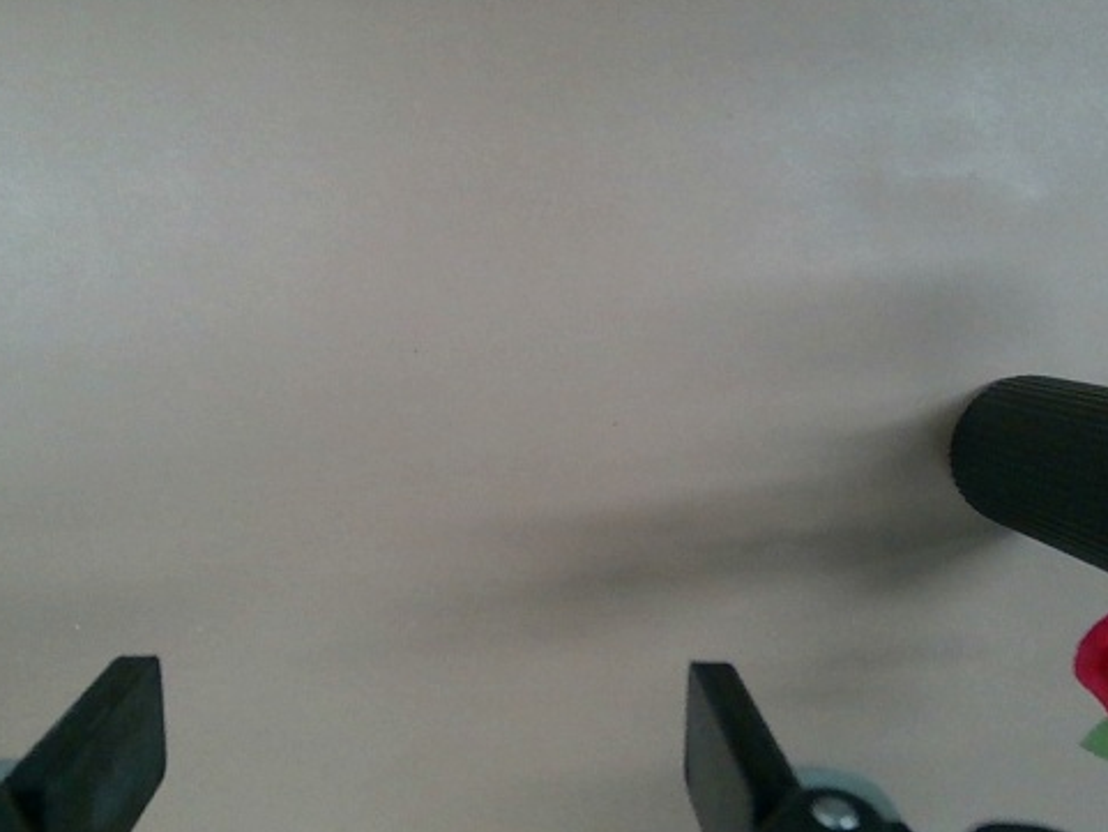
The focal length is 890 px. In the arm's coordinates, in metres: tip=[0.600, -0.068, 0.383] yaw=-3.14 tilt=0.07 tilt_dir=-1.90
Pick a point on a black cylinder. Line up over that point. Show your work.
Black cylinder: pixel (1056, 462)
Where the gripper would land: (456, 419)
Offset right in the image ≈ 0.314 m
Offset up in the image ≈ -0.016 m
Image right, in the arm's axes = (cos(yaw), sin(yaw)) = (cos(-3.14), sin(-3.14)) = (-1.000, -0.002)
Image up, in the arm's axes = (-sin(yaw), cos(yaw)) = (0.002, -1.000)
Move = offset right × image right + offset up × image up = 0.314 × (-1.000, -0.002) + (-0.016) × (0.002, -1.000) = (-0.314, 0.015) m
Goal = tip + move = (0.600, -0.068) + (-0.314, 0.015) = (0.286, -0.053) m
Distance to move = √((-0.314)² + 0.015²) = 0.314 m
Lined up before moving (within 0.02 m)? 0.314 ≥ 0.02, so no
